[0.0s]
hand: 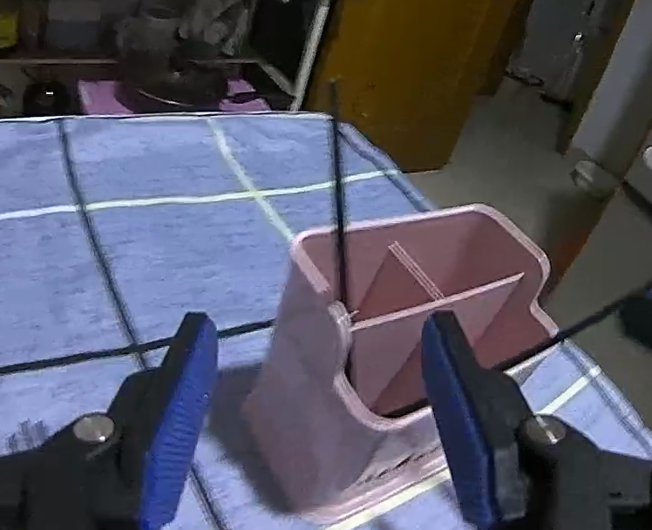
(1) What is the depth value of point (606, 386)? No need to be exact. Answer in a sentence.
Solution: In this image, the depth of point (606, 386) is roughly 17 inches.
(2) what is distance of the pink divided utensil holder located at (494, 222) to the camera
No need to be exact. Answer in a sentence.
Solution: The pink divided utensil holder located at (494, 222) sits 13 inches from the camera.
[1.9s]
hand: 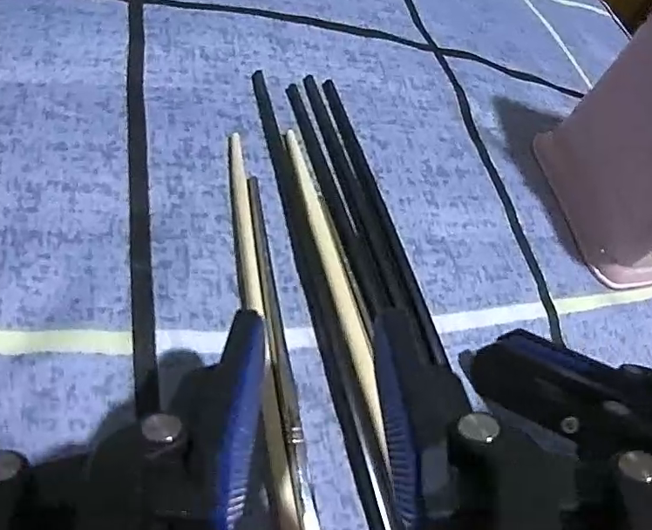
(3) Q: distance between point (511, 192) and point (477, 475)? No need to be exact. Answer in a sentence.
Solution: Point (511, 192) and point (477, 475) sit about 8 inches from each other.
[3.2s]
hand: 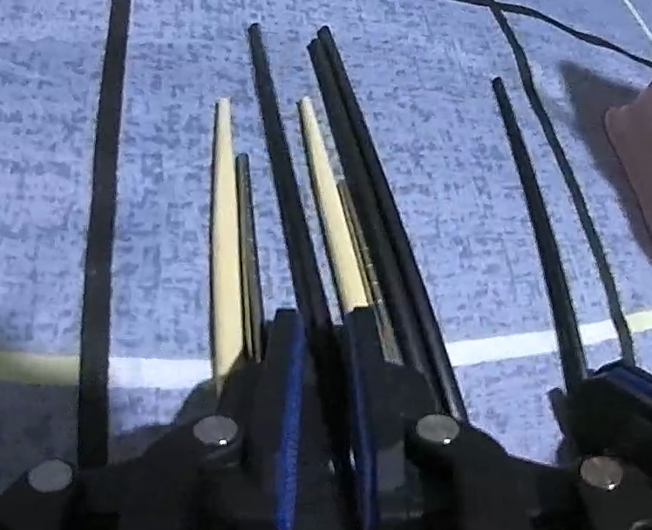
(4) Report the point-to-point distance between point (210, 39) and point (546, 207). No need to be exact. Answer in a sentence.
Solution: Taking depth into account, point (210, 39) and point (546, 207) are 5 inches apart.
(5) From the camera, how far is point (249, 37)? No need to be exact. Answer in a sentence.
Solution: From where the picture was taken, point (249, 37) is about 6 inches away.
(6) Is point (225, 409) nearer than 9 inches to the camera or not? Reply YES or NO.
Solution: YES.
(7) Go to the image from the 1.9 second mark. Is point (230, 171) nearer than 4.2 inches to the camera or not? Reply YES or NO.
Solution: NO.
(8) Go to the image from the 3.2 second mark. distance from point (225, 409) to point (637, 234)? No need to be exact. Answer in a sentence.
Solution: Point (225, 409) and point (637, 234) are 7 inches apart.
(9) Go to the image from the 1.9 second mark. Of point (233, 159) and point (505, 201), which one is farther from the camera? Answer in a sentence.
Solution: Between point (505, 201) and point (233, 159), the one lying at greater depth is point (505, 201).
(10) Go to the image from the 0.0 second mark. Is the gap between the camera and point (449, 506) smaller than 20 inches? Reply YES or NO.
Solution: YES.
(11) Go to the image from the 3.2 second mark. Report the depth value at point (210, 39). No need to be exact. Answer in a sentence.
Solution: Along the camera's viewing axis, point (210, 39) is 6 inches out.
